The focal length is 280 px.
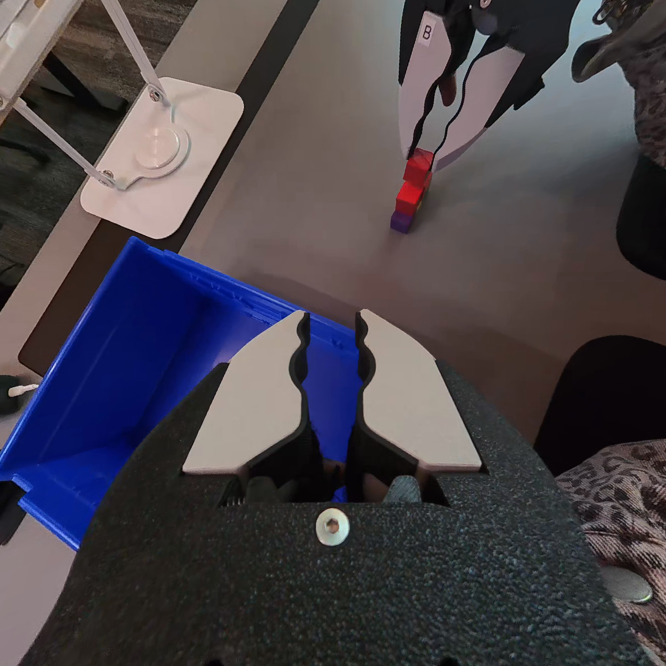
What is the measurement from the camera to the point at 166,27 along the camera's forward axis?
1.455 meters

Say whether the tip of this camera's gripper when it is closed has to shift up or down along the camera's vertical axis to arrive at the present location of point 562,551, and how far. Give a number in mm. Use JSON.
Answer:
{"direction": "down", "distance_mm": 47}

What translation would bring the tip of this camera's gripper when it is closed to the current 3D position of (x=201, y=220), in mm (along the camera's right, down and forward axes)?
(-165, -133, 206)

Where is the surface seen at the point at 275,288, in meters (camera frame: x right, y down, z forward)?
(-0.065, -0.051, 0.318)

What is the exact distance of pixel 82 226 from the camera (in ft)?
1.236

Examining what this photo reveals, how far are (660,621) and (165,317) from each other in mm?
385

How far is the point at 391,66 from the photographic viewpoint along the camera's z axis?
0.354 meters

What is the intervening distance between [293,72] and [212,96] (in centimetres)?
11.6

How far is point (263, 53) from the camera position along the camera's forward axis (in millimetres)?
389

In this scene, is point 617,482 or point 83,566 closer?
point 83,566

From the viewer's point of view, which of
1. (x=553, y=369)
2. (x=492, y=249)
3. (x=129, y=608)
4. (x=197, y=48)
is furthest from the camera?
(x=197, y=48)

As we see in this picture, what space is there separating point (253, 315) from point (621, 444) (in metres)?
0.334

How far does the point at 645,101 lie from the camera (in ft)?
0.753

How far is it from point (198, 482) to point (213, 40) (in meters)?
0.594

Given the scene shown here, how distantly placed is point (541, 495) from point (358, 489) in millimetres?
223

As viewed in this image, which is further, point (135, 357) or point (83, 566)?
point (135, 357)

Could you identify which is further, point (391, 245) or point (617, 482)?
point (391, 245)

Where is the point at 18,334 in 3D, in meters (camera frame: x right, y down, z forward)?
(-0.402, 0.002, 0.357)

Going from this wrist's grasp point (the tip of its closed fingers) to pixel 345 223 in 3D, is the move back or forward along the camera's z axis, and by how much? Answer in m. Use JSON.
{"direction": "forward", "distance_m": 0.178}

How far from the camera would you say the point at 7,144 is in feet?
4.272

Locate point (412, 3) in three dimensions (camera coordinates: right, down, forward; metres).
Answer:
(0.050, -0.205, 0.174)

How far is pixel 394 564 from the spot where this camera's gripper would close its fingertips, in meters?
0.110

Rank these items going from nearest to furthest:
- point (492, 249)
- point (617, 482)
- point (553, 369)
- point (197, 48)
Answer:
1. point (617, 482)
2. point (553, 369)
3. point (492, 249)
4. point (197, 48)

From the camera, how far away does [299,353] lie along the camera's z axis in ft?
0.324

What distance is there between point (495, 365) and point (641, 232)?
0.594 feet

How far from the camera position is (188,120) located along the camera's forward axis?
38.0cm

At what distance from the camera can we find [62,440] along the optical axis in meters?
0.243
